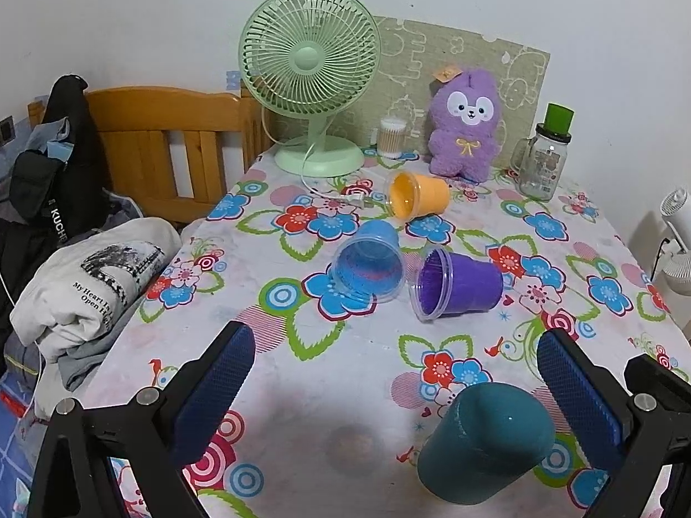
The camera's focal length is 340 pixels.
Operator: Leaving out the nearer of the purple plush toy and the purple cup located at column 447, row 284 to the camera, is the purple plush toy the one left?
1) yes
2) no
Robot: 1)
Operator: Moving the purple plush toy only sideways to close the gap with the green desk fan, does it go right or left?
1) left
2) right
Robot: 1)
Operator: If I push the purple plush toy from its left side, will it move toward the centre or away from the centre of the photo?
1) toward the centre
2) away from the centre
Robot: 2)
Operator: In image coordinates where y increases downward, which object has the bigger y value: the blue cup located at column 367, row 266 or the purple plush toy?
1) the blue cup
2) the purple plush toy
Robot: 1)
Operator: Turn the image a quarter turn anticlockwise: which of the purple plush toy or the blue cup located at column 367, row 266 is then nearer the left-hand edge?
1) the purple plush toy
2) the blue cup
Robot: 1)
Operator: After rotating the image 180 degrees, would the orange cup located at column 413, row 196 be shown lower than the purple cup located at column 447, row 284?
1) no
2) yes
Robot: 2)
